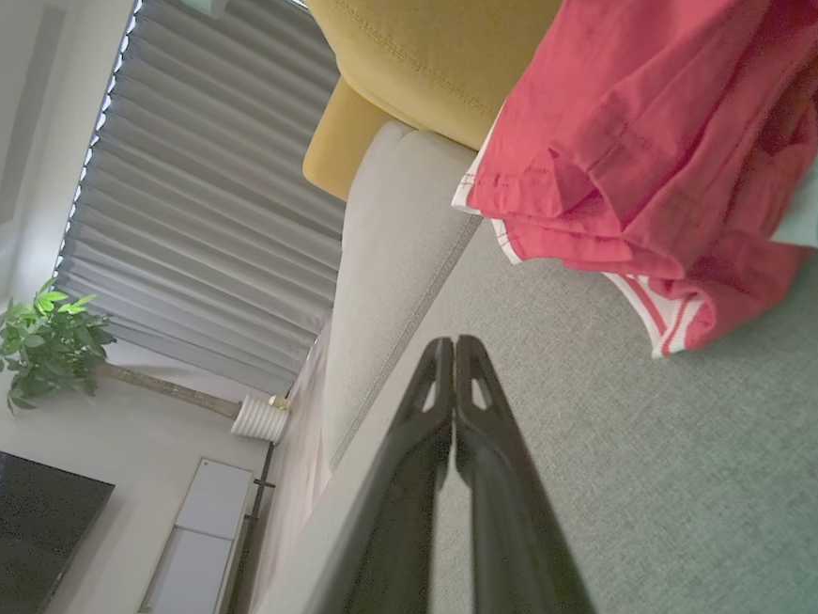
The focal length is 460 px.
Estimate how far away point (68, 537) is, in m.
2.29
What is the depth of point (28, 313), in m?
3.01
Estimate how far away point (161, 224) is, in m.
3.59
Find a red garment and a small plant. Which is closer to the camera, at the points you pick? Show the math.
Red garment: at (688, 87), depth: about 12.3 cm
Small plant: at (50, 339), depth: about 300.6 cm
Compare the depths: 12.3 < 300.6
Closer to the camera: red garment
